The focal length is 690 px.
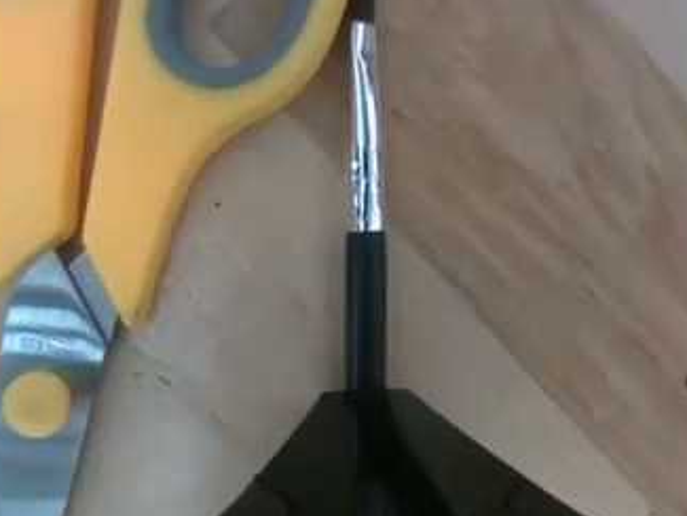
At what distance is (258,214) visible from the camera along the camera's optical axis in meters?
0.098

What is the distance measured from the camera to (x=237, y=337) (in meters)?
0.099

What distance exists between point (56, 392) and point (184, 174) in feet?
0.117

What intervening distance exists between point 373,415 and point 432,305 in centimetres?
1.8

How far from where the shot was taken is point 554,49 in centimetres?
9.8

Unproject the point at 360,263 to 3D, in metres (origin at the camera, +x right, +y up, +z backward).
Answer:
(0.002, -0.001, -0.096)

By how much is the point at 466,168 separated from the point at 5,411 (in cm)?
7.4

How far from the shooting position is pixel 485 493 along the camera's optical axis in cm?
7.0

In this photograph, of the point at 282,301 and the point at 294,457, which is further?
the point at 282,301

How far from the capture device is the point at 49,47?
0.087 m

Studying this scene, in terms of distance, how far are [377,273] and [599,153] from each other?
3.6cm

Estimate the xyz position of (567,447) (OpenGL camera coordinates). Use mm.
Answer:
(33, -28, -102)

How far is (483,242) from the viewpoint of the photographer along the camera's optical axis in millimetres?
100

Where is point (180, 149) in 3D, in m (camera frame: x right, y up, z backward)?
(-0.021, 0.014, -0.090)

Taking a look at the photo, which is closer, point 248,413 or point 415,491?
point 415,491

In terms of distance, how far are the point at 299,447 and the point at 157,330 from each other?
0.098ft

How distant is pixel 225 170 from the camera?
0.097 m

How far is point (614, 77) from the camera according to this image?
9.8 centimetres

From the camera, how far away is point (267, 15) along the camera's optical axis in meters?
0.096

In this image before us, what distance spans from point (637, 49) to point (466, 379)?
0.052 metres
